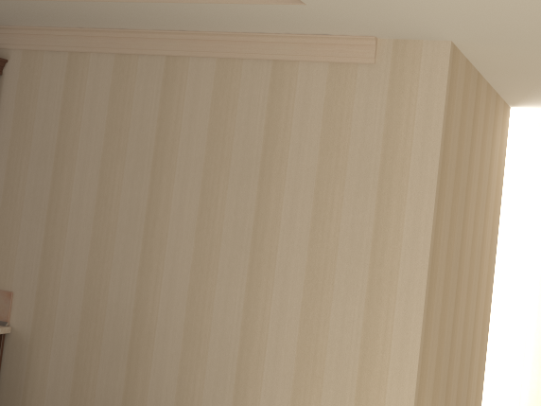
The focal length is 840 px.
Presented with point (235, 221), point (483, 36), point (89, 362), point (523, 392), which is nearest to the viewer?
point (483, 36)

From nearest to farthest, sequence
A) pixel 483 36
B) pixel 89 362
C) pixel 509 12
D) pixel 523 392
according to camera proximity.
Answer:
1. pixel 509 12
2. pixel 483 36
3. pixel 89 362
4. pixel 523 392

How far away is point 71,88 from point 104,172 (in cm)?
53

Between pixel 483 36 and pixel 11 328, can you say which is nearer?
pixel 483 36

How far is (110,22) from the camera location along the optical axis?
4415mm

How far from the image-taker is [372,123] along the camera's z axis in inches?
157

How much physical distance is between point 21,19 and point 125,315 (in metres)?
1.69

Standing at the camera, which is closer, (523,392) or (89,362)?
(89,362)

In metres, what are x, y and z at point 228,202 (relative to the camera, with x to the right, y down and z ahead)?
(-0.21, -0.01, 4.28)

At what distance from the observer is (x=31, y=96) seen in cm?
483

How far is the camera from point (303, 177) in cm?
411

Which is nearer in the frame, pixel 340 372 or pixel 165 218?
pixel 340 372

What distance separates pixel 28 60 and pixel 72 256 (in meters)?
1.16

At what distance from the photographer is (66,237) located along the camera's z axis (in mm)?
4666

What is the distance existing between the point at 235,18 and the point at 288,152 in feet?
2.30

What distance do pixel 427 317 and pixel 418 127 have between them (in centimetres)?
89

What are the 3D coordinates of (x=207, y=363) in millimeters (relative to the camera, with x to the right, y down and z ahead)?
(-309, 800, 4267)

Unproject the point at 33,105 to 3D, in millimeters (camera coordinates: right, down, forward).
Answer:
(-1323, -550, 4819)

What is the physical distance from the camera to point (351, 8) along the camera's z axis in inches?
137

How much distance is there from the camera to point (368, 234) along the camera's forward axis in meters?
3.96

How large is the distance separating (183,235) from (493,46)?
182cm

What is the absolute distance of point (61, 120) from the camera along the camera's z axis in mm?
4736

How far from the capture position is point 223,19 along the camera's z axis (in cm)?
401
